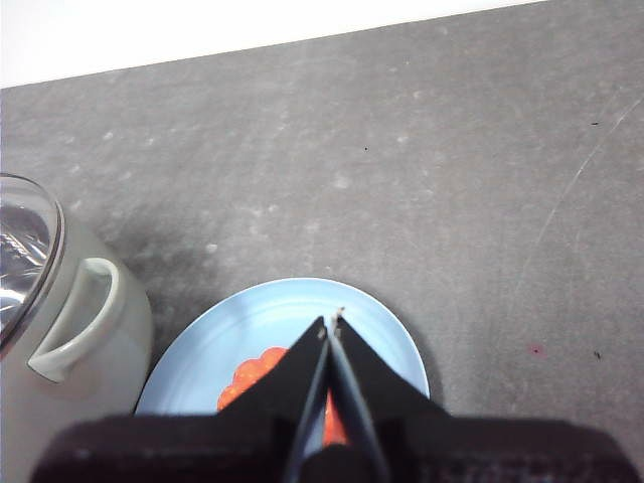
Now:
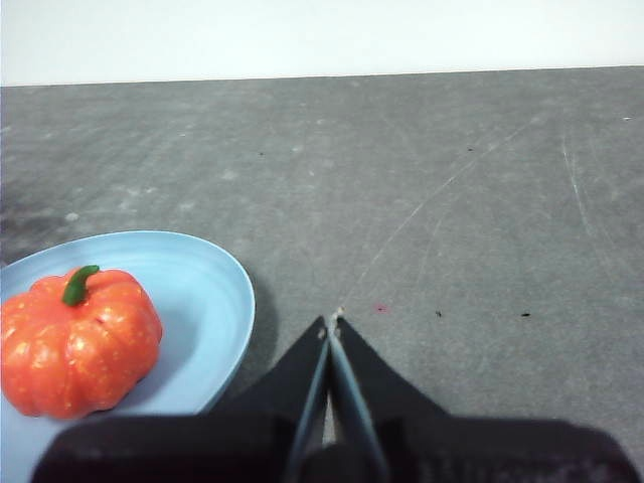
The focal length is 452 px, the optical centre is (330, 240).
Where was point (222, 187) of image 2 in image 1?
[340, 199]
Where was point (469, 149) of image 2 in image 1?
[594, 123]
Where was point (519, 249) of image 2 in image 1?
out of view
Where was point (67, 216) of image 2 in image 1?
[207, 248]
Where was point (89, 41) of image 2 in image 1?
[157, 19]
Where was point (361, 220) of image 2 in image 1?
[493, 236]
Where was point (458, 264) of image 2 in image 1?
[608, 290]
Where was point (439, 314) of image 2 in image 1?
[598, 355]
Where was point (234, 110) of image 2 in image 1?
[322, 86]
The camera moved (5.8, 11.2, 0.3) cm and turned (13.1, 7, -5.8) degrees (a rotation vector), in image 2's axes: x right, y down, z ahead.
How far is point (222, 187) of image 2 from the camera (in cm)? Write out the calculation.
Match in image 1: (340, 199)
Lens distortion: small
Corrected for the turn = (340, 199) rotated by (-13.1, -7, 5.8) degrees = (283, 301)
Shift in y = 301 - 187 = 114 px
Pixels from centre = 301 - 240 = 61 px
Depth = (focal length · move down - pixels from centre · move ahead) / shift = (452 · 11.2 - 61 · 0.3) / 114 = (5062.4 - 18.3) / 114 = 5044.1 / 114 = 44.2 cm
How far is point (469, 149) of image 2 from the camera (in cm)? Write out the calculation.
Match in image 1: (594, 123)
Lens distortion: small
Corrected for the turn = (594, 123) rotated by (-13.1, -7, 5.8) degrees = (524, 255)
Shift in y = 255 - 149 = 106 px
Pixels from centre = 255 - 240 = 15 px
Depth = (focal length · move down - pixels from centre · move ahead) / shift = (452 · 11.2 - 15 · 0.3) / 106 = (5062.4 - 4.5) / 106 = 5057.9 / 106 = 47.7 cm
